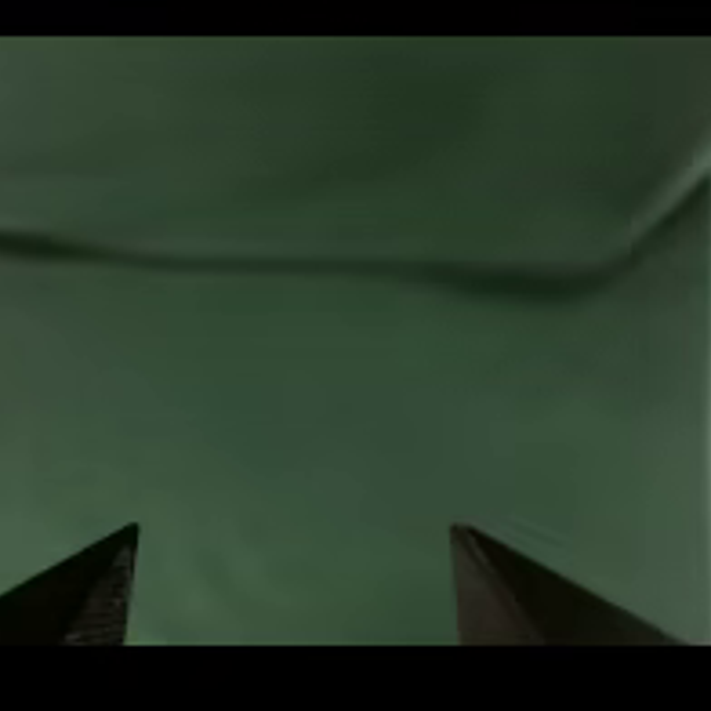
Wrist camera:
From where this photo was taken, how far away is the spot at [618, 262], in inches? 7.8 in
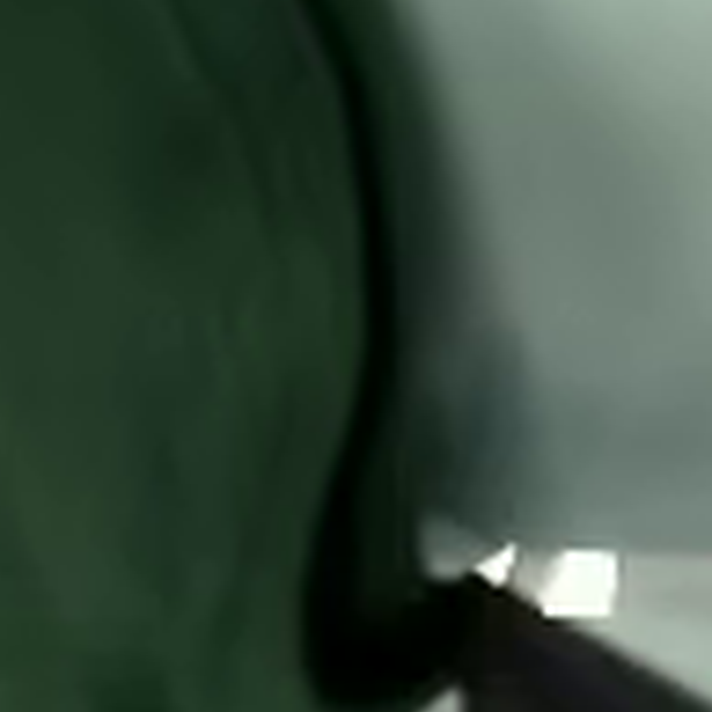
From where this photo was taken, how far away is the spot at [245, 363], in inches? 7.3 in
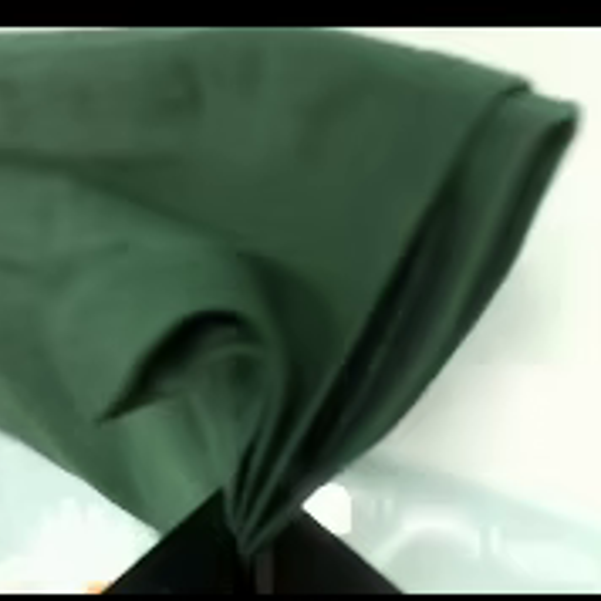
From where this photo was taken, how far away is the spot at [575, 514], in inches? 8.7 in
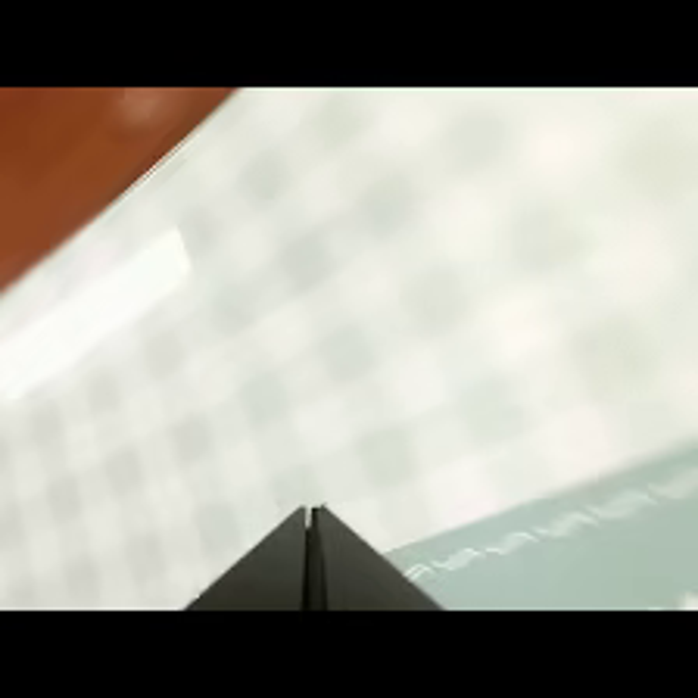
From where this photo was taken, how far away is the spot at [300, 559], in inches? 6.3 in
